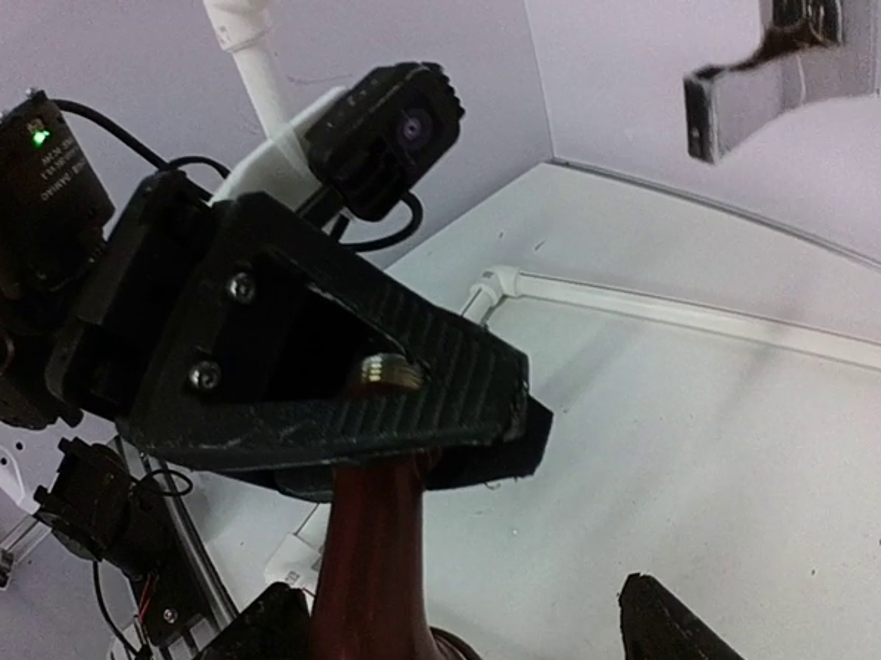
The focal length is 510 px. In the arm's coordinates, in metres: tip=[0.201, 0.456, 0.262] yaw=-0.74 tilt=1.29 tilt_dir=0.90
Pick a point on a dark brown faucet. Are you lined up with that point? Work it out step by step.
Dark brown faucet: pixel (369, 575)
Spot straight below the gripper: below the picture
Gap right in the picture ≈ -0.013 m
Gap up in the picture ≈ 0.000 m
Picture right, in the arm's axes = (cos(yaw), sin(yaw)) = (cos(-0.74), sin(-0.74)) = (0.738, -0.674)
Picture up, in the arm's axes = (-sin(yaw), cos(yaw)) = (0.674, 0.738)
Move = gap right · picture right + gap up · picture up = -0.013 · (0.738, -0.674) + 0.000 · (0.674, 0.738) = (-0.010, 0.009) m
Target = tip + move = (0.201, 0.456) + (-0.010, 0.009) = (0.191, 0.465) m
Length of the move = √((-0.010)² + 0.009²) = 0.013 m
Lined up (within 0.02 m)? 0.013 < 0.02, so yes
